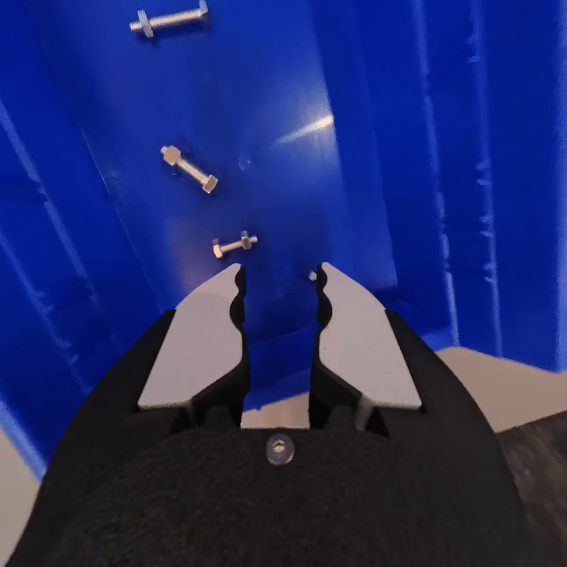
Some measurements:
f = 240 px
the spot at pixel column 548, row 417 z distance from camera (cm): 31.4
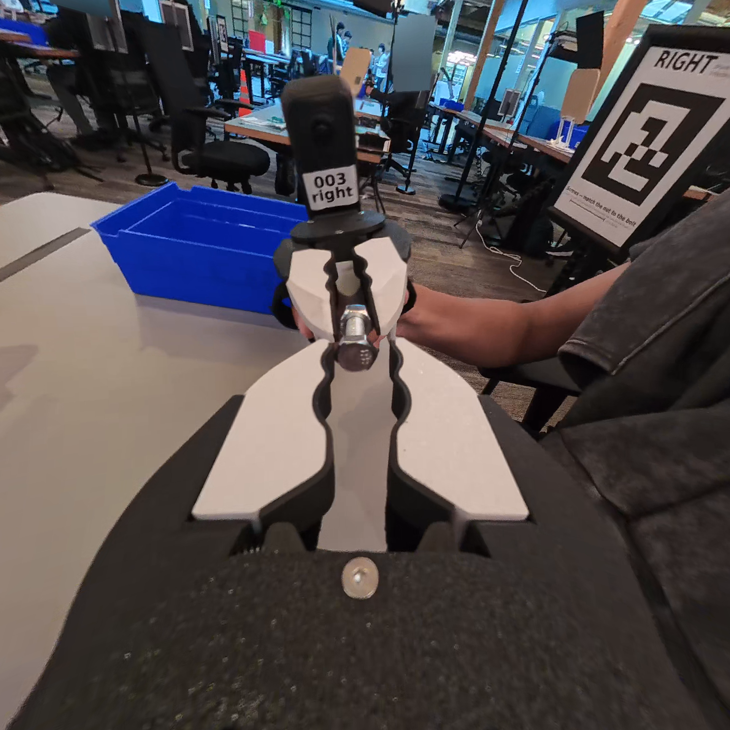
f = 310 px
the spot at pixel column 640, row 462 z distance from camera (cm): 27.7
